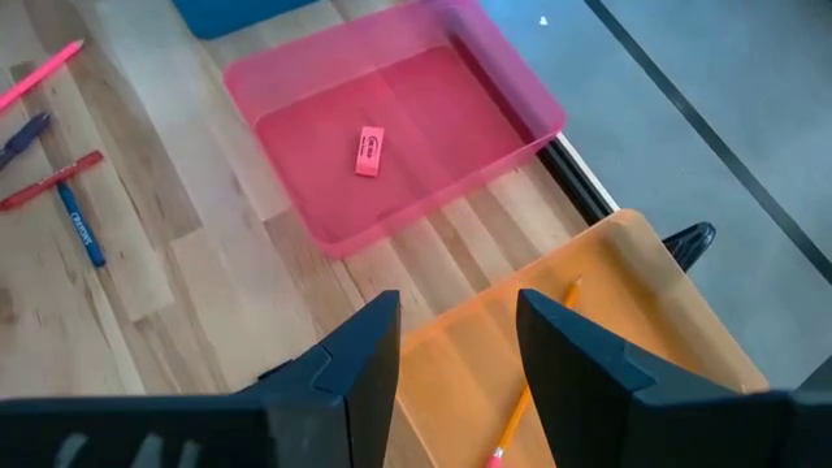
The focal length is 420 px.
Q1. Would moving the gripper left in the camera's view bring it closer to the pink eraser?
A1. Yes

Q2. Does a rightward nudge carry the orange bin located at (640, 306) away from the centre or toward the centre of the image?
A2. Away from the centre

